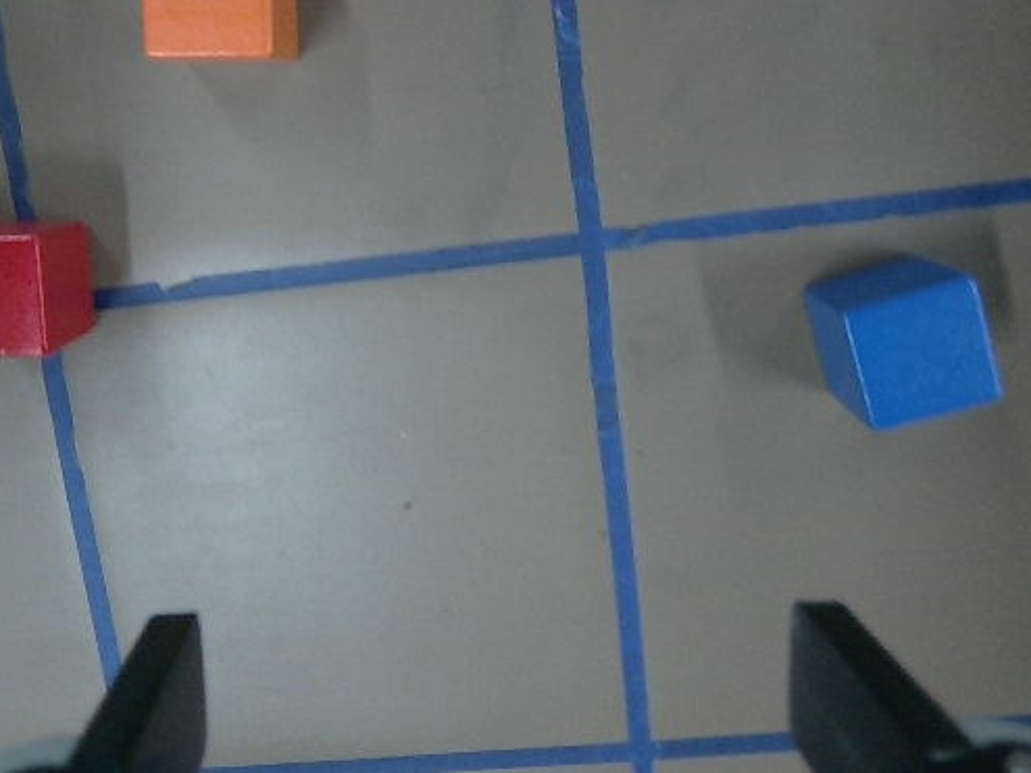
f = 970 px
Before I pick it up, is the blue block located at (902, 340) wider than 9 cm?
Nope.
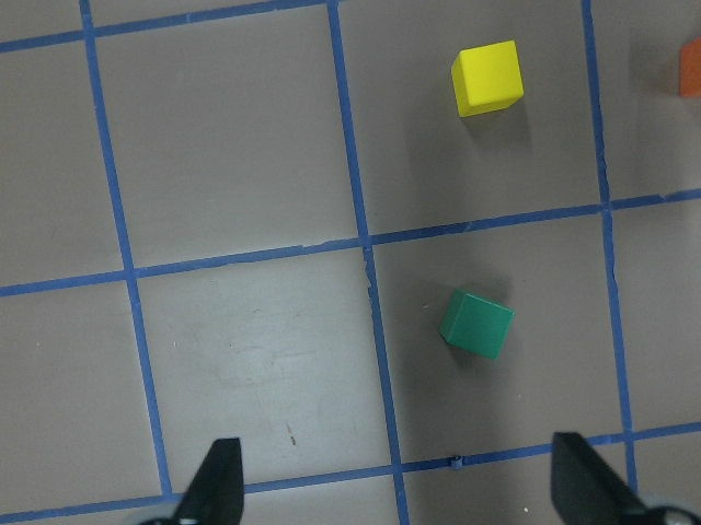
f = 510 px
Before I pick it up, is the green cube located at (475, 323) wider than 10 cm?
Nope.
